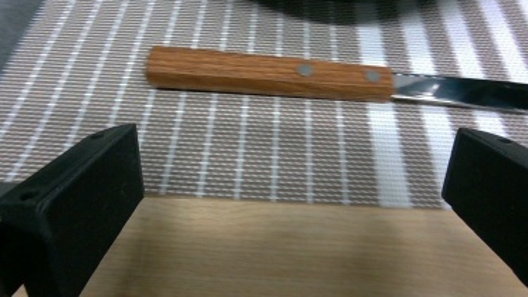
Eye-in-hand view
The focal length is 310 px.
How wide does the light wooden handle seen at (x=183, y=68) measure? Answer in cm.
1.4 cm
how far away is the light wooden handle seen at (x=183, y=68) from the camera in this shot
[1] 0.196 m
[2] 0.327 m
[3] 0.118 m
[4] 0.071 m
3
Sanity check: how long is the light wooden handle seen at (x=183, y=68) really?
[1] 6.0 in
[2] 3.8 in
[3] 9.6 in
2
